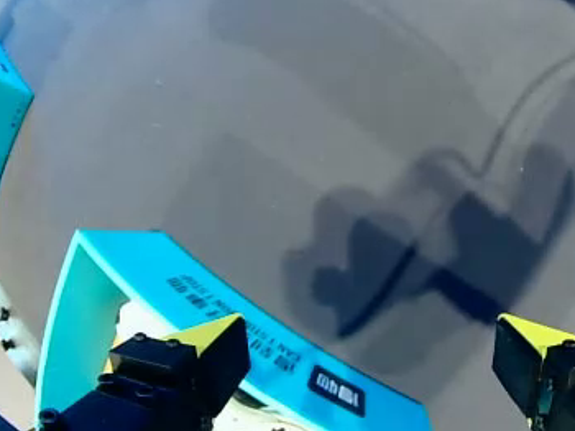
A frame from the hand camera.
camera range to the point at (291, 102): 37.7cm.
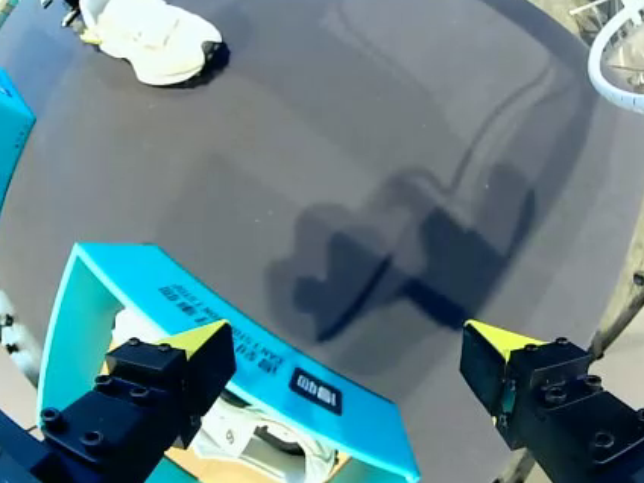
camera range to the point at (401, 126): 35.7cm.
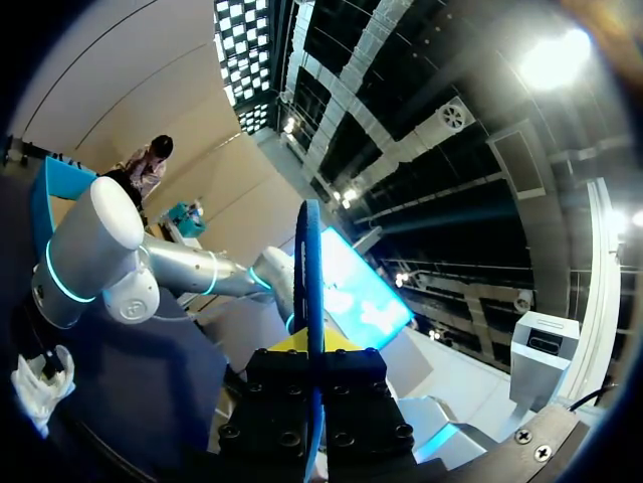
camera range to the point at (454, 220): 486.9cm.
